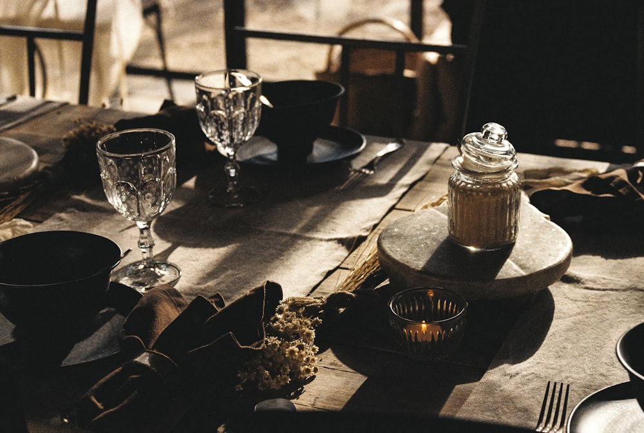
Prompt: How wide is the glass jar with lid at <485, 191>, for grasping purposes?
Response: ~7.4 cm

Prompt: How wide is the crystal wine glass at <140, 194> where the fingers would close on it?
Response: ~7.2 cm

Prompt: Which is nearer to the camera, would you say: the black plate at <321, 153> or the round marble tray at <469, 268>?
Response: the round marble tray

